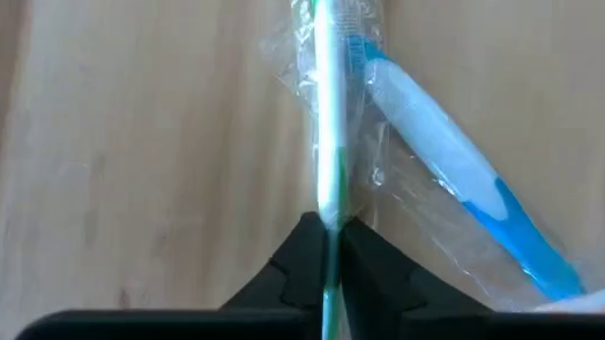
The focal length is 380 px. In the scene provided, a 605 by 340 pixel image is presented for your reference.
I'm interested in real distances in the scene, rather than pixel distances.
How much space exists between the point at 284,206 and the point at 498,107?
7.4cm

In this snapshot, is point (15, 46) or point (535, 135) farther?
point (535, 135)

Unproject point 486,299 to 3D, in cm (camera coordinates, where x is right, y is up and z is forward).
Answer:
(5.8, -4.1, 11.8)

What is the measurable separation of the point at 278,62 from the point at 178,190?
4.6 centimetres

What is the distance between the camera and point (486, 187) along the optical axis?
0.371 ft

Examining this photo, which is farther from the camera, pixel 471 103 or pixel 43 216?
pixel 471 103

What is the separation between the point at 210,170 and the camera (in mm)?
104

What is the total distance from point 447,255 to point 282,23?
0.085 m

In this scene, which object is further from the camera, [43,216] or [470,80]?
[470,80]

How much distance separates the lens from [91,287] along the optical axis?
0.327 ft

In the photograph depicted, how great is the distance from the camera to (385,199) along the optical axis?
0.364ft

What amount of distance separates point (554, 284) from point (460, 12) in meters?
0.090

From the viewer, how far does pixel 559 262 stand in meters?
0.117

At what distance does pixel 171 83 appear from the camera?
10.1 centimetres

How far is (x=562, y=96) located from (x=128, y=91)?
0.440 ft

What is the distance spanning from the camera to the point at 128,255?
3.98 inches

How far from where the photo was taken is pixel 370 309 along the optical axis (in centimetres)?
6.8

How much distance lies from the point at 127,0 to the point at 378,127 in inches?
3.04

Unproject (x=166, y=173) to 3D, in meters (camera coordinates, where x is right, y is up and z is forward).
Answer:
(-0.037, -0.001, 0.102)

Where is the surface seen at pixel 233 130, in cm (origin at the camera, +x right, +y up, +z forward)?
(-1.9, 1.1, 10.5)

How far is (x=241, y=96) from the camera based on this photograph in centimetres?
10.5
